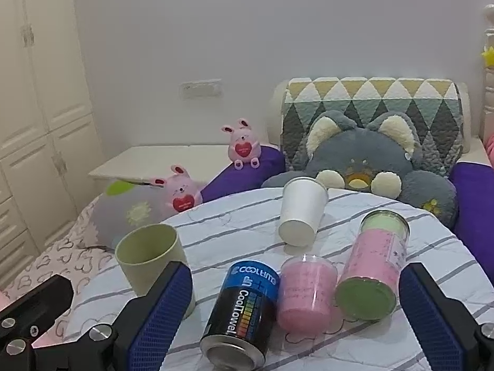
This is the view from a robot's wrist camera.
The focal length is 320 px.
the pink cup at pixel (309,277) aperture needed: 5.6 cm
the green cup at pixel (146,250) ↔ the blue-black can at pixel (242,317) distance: 16.2 cm
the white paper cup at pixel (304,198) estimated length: 10.7 cm
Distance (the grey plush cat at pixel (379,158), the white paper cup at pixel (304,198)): 58.1 cm
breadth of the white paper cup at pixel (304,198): 6.0 cm
